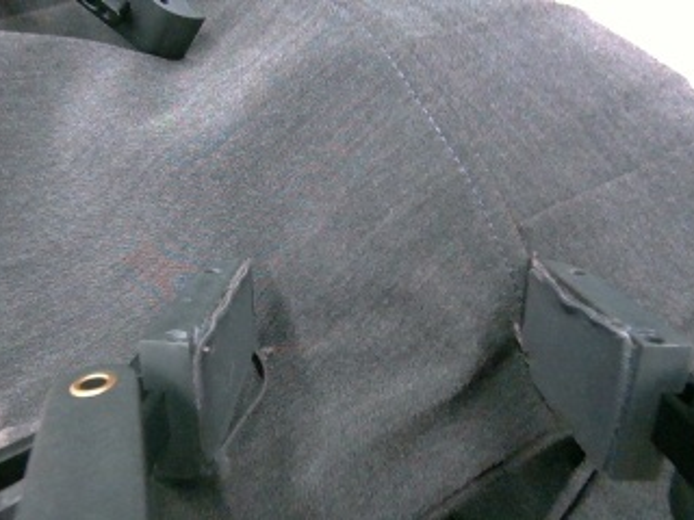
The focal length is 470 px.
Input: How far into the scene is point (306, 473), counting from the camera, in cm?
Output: 9.5 cm
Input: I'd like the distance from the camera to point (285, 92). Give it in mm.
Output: 164 mm
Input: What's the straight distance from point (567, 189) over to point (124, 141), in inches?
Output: 5.9 in
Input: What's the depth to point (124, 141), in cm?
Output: 16.7 cm
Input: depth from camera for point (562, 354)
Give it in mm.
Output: 85 mm
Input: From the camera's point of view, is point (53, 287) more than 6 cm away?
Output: Yes
